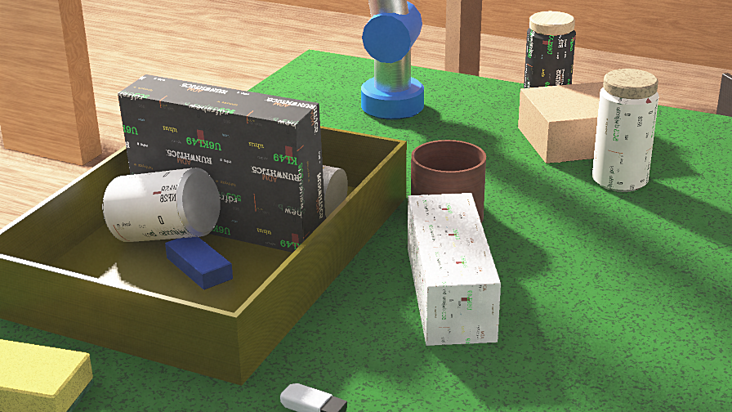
How much distance separates the camera from the can near (162, 205)?
Options: 115.5 centimetres | 242.6 centimetres | 55.0 centimetres

115.5 centimetres

Find the distance between the block near (199, 261) and the camera.
Options: 57.3 centimetres | 81.3 centimetres | 115.2 centimetres | 40.4 centimetres

115.2 centimetres

How far do you reckon the can near (162, 205) is from the block near (199, 261)?
Options: 20.5 centimetres | 10.2 centimetres | 14.4 centimetres | 7.1 centimetres

7.1 centimetres

At what distance from the camera does point (236, 275) appear?
Options: 116.8 centimetres | 1091.6 centimetres | 246.1 centimetres | 518.3 centimetres

116.8 centimetres

For this image, is the jar near (550, 50) less than 60 centimetres away from the camera?
Options: No | Yes

No

i need the depth for point (472, 280)
Options: 172.7 centimetres | 103.1 centimetres | 289.2 centimetres

103.1 centimetres

Determine whether point (430, 167) or point (397, 409) is closer to the camera.
Options: point (430, 167) | point (397, 409)

point (397, 409)

Distance, the jar near (550, 50) to point (397, 409)?
Options: 67.8 centimetres | 37.1 centimetres

67.8 centimetres

